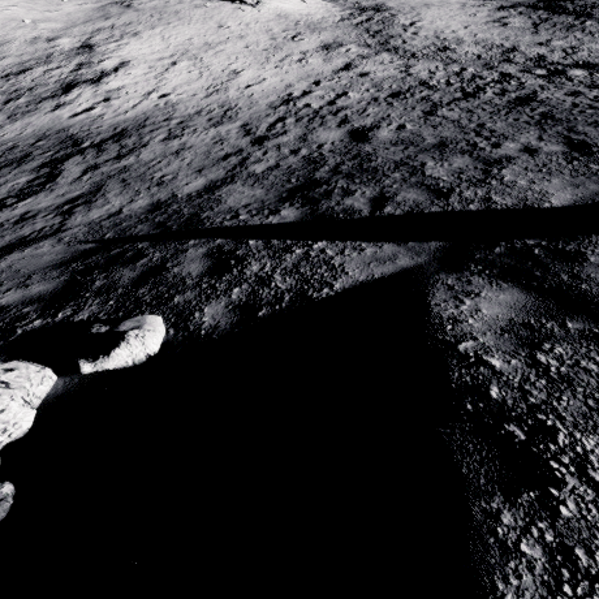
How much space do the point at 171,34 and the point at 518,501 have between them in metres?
32.8

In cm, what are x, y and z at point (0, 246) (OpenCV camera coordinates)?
(-614, -110, 829)

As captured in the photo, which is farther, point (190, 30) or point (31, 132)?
point (190, 30)

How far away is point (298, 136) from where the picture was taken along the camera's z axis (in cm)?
1268

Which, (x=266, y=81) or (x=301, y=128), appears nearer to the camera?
(x=301, y=128)

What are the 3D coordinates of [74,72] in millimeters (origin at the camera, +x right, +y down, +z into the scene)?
(-12077, -12241, 21102)

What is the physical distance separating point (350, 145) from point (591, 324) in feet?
30.3

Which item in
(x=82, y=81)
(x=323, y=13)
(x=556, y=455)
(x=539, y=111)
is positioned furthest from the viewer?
(x=323, y=13)

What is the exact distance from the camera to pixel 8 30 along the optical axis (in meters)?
25.7

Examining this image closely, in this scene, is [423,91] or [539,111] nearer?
[539,111]

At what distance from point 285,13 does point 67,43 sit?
17537 mm

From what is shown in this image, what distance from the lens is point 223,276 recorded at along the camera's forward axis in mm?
5436

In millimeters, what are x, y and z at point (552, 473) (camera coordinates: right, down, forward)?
(1164, 791, 2032)

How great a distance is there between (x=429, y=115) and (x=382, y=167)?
551cm

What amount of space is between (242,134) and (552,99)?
10.2 metres

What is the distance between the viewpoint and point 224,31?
2816 centimetres

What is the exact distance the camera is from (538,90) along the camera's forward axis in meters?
15.0

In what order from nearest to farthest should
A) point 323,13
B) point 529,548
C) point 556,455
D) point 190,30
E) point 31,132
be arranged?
1. point 529,548
2. point 556,455
3. point 31,132
4. point 190,30
5. point 323,13

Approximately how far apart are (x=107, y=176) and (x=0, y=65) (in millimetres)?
18518

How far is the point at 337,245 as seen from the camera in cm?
600

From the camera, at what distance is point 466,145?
9848 mm

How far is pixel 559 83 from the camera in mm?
15744

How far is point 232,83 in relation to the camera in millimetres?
19565
